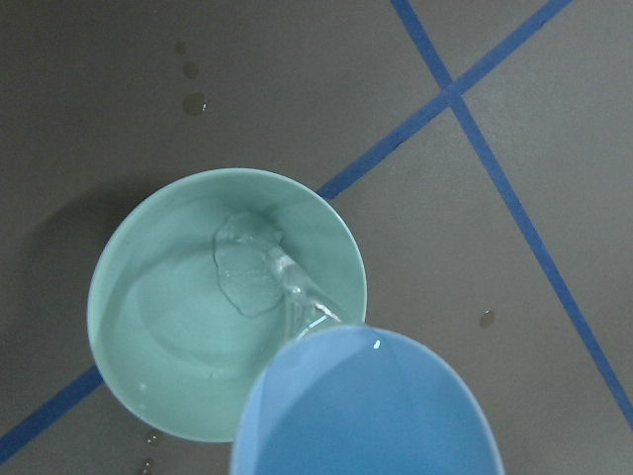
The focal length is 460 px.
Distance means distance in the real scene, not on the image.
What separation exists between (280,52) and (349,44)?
4.0 centimetres

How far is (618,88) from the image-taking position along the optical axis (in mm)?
318

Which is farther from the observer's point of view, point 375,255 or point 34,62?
point 375,255

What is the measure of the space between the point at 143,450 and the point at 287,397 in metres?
0.111

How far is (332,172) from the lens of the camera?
0.254m

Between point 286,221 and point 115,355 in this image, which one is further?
point 286,221

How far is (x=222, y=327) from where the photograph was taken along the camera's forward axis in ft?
0.778

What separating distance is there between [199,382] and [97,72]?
0.155 metres

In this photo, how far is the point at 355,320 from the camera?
0.220 meters

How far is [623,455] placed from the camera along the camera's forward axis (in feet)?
1.163

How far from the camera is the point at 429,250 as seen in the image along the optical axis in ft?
0.916

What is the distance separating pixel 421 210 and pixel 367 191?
0.124 feet

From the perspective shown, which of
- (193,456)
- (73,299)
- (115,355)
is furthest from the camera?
(193,456)

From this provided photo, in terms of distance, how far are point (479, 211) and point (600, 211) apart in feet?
0.342

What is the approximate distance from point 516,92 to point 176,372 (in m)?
0.260

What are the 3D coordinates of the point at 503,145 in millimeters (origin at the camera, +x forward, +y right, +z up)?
(290, 119, 57)

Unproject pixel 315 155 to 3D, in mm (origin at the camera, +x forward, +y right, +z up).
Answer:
(250, -1, 44)

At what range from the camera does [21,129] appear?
0.204m

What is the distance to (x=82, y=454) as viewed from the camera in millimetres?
224

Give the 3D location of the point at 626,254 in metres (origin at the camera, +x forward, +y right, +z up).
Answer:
(0.335, 0.228, -0.014)

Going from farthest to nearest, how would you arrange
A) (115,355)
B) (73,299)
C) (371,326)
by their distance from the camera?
(371,326), (73,299), (115,355)

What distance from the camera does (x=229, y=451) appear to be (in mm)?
249

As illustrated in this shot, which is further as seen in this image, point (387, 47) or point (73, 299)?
point (387, 47)
